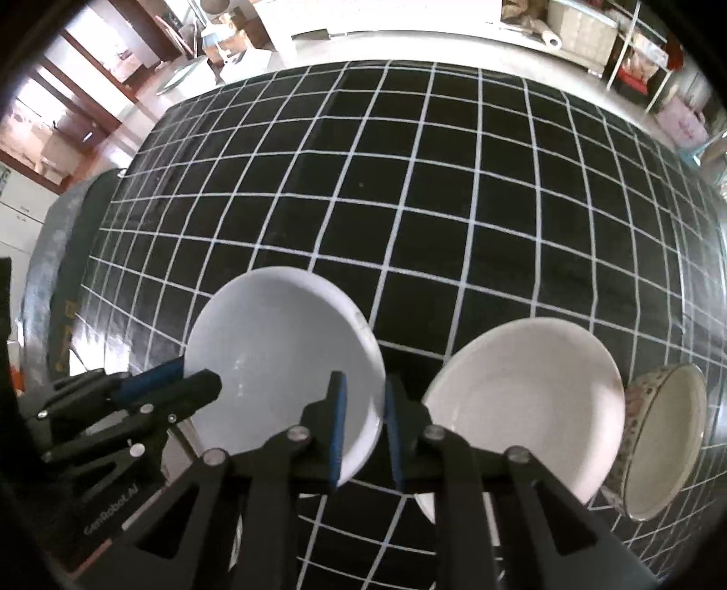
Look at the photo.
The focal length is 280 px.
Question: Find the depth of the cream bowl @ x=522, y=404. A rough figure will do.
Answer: 0.13 meters

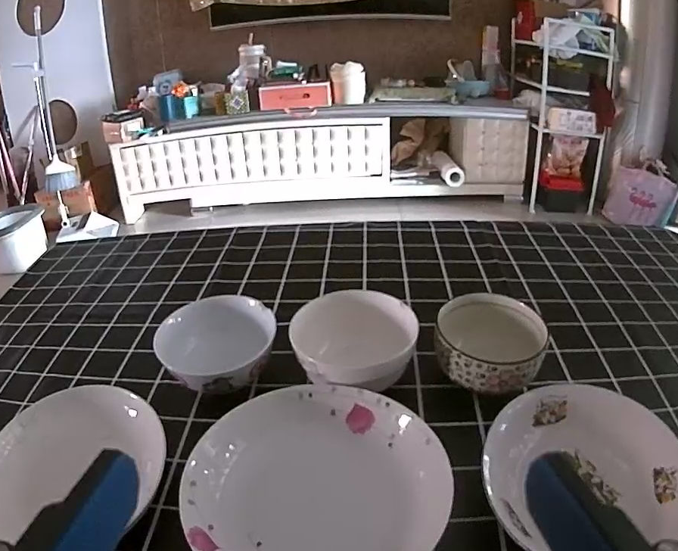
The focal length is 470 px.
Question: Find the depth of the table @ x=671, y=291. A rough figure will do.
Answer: 0.54 meters

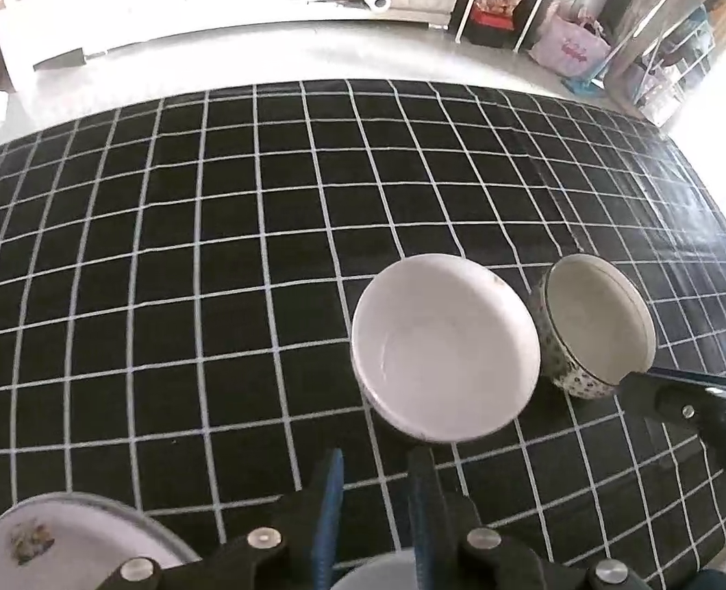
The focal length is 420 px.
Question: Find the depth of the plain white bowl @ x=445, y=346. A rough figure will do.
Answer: 0.27 meters

